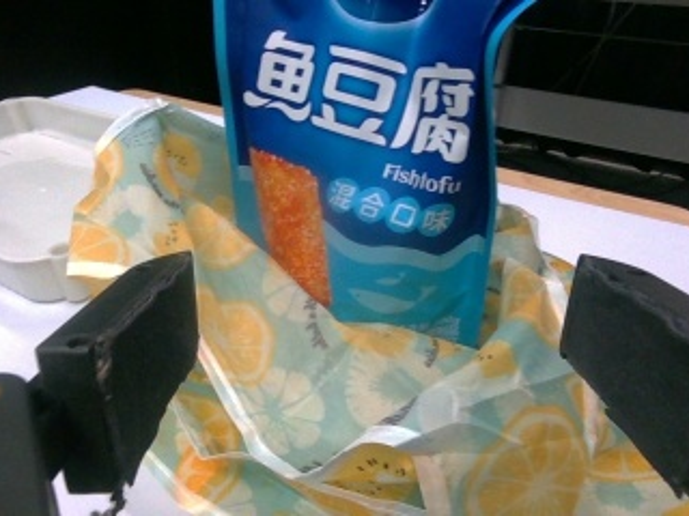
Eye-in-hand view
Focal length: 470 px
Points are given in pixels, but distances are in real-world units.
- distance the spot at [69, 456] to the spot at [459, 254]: 176 mm
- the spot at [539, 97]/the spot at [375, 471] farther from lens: the spot at [539, 97]
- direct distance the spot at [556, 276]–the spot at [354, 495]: 129 mm
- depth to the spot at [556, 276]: 209 mm
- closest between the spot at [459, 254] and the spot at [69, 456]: the spot at [69, 456]
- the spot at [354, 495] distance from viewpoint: 147 mm
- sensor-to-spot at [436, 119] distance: 188 mm
